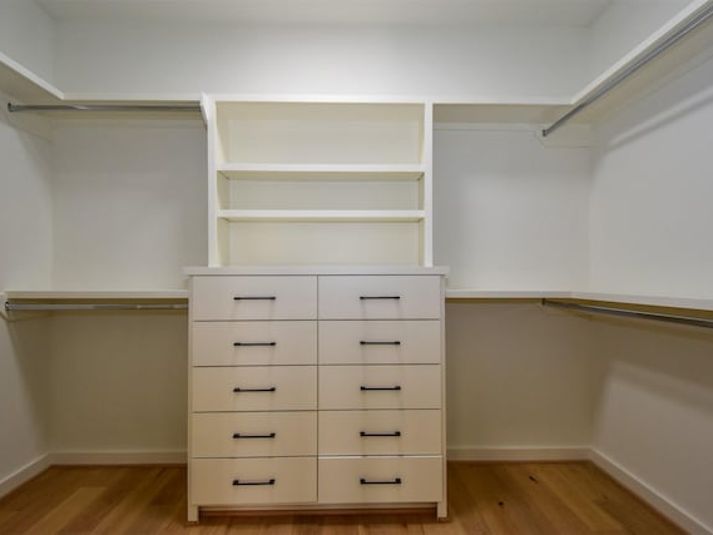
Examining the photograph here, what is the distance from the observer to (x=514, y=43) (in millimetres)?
2282

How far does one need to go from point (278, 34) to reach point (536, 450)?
9.21 feet

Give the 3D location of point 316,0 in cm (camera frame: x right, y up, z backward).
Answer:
(-21, 140, -206)

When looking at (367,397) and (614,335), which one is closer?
(367,397)

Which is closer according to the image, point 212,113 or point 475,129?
point 212,113

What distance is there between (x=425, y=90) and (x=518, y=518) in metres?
2.20

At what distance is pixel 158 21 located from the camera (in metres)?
2.20

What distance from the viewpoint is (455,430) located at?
2294 mm

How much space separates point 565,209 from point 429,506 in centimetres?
176

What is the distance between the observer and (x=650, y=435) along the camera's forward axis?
185 centimetres

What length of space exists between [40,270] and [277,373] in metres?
1.50

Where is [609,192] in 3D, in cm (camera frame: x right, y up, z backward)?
(136, 40, -214)

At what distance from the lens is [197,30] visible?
7.26ft

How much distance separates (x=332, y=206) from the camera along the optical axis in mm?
2253

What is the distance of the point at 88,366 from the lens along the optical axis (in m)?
2.21

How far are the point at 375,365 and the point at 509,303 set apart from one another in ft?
3.33

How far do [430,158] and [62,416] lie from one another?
97.1 inches

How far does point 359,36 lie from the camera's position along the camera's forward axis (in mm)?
2243

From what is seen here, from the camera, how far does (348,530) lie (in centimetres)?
166

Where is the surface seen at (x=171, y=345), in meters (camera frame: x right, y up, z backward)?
(-1.06, -0.45, -2.24)

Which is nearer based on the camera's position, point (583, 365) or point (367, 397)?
point (367, 397)
